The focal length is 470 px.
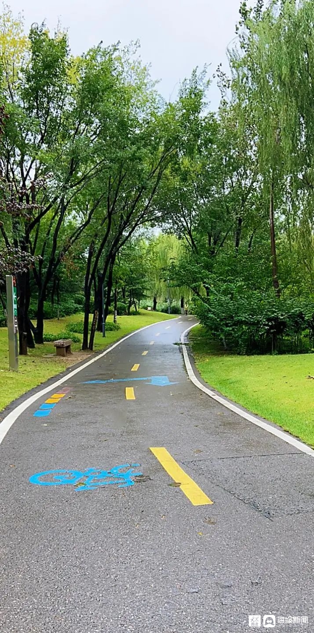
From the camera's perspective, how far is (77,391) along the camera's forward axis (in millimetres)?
9992

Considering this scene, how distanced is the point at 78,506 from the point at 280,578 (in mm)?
1669

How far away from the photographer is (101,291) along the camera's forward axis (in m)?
27.9

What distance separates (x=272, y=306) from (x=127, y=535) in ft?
48.1

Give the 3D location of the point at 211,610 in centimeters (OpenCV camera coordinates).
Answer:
(28, 149, 240)

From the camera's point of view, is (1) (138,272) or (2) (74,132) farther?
(1) (138,272)

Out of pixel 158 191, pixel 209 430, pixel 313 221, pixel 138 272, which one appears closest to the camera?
pixel 209 430

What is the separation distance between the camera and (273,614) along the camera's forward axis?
2.37m

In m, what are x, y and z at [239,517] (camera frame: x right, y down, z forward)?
(0.61, 1.48, 3.47)

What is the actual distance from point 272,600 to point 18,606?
133cm

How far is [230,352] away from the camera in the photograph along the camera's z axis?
60.4 feet

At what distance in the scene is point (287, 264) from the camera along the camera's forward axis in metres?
20.6

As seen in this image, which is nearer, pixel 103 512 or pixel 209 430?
pixel 103 512

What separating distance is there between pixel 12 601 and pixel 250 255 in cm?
2008

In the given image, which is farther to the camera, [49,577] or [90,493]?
[90,493]

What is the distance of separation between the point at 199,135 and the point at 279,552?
19710mm

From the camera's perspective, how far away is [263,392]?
9.30 meters

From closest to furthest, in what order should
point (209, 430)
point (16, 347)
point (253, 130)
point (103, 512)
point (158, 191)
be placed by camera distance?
point (103, 512), point (209, 430), point (16, 347), point (253, 130), point (158, 191)

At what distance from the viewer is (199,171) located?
23484 mm

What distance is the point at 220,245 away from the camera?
27031 mm

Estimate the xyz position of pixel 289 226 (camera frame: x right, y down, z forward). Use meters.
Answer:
(4.82, -3.29, 17.12)

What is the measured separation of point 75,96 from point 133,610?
1719 centimetres

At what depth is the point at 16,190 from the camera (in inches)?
479
